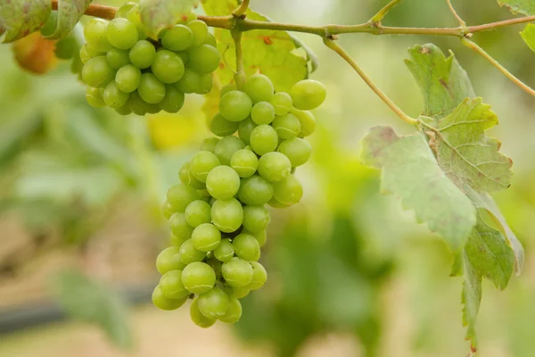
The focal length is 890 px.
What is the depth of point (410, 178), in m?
0.421
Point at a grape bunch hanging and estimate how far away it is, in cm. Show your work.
Location: (234, 197)
Edges: (192, 319), (300, 81)
Size in pixels = √((300 - 192)² + (319 - 81)²) = 261 px
True size ≈ 13.0 cm
Distance = focal length × true size / size in pixels = 890 × 13.0 / 261 = 44.3 cm
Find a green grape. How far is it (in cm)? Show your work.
Location: (255, 190)
Edges: (238, 191), (272, 190)
Size in pixels = √((272 - 238)² + (191 - 190)²) = 34 px
True size ≈ 1.7 cm
Distance = focal length × true size / size in pixels = 890 × 1.7 / 34 = 44.5 cm
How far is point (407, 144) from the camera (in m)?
0.437
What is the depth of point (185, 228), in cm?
45.0
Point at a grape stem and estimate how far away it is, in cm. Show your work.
Location: (369, 81)
Edges: (325, 38), (415, 124)
Size in pixels = √((415 - 325)² + (124 - 38)²) = 124 px
True size ≈ 6.6 cm
Distance = focal length × true size / size in pixels = 890 × 6.6 / 124 = 47.4 cm
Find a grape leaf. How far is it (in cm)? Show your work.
Location: (420, 183)
Edges: (370, 129), (468, 235)
Size in pixels = √((468 - 370)² + (235 - 129)²) = 144 px
True size ≈ 6.8 cm
Distance = focal length × true size / size in pixels = 890 × 6.8 / 144 = 42.0 cm
